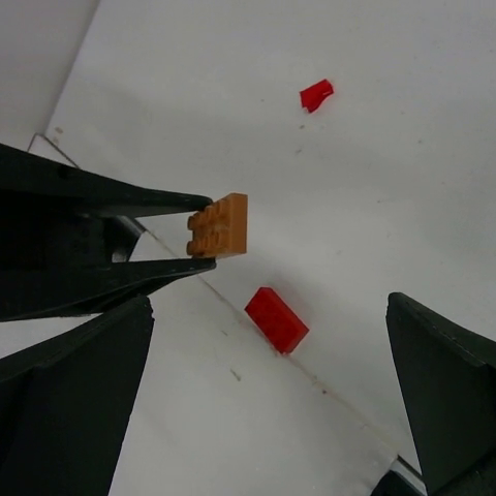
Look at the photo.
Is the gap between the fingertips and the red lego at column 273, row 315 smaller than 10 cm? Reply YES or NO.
NO
